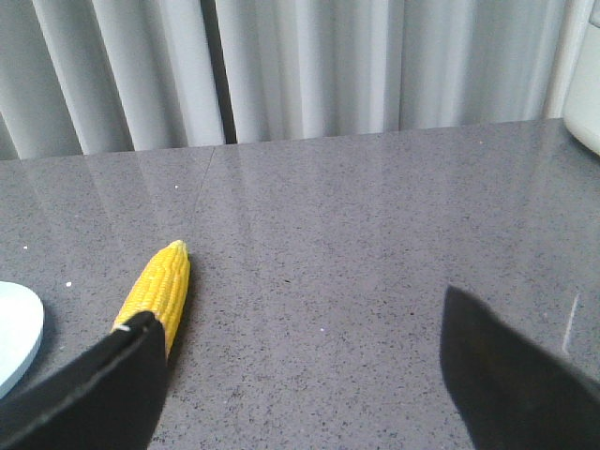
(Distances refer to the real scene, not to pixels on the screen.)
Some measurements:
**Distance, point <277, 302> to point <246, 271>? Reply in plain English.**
That's roughly 6.1 cm.

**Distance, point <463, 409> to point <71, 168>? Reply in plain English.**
That's roughly 75.2 cm.

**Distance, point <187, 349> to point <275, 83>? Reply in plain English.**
That's roughly 47.7 cm.

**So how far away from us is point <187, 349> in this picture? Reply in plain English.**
Point <187, 349> sits about 40.3 cm away.

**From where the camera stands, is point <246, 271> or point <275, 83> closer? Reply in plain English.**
Pretty sure it's point <246, 271>.

